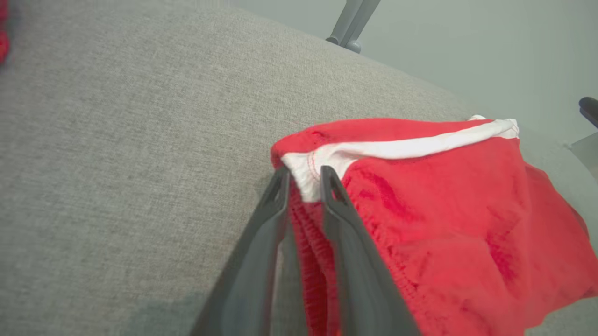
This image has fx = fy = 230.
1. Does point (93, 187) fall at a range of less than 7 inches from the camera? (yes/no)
Yes
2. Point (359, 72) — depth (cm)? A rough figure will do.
Approx. 25 centimetres
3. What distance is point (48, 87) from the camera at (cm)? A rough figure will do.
Approx. 12 centimetres
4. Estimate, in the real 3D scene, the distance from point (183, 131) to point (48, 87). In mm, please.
Approx. 78 millimetres
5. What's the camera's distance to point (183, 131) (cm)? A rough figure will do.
Approx. 13 centimetres
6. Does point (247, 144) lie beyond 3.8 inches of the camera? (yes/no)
Yes
